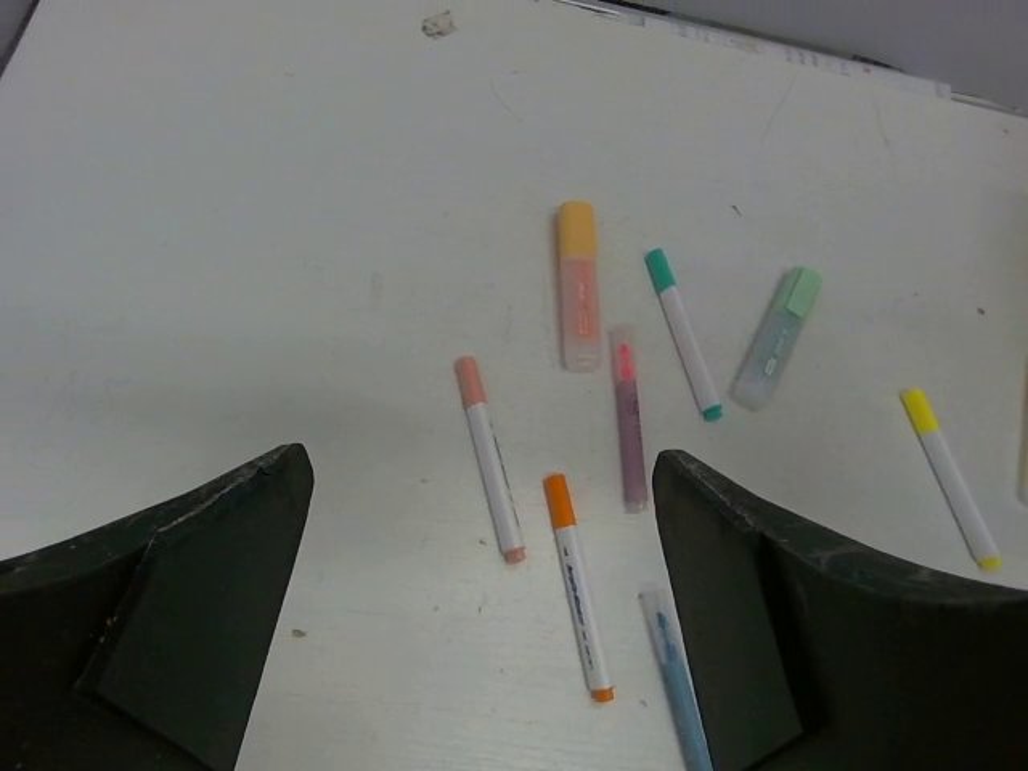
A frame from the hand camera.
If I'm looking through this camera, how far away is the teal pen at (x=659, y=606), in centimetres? Maybe 35.6cm.
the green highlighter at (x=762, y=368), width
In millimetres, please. Approximately 25mm.
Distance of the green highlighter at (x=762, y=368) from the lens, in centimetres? 41.2cm from the camera.
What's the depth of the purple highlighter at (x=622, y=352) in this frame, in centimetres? That's 40.5cm.
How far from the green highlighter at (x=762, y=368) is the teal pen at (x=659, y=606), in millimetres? Estimated: 169mm.
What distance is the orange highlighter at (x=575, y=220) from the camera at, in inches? The depth is 16.5in.
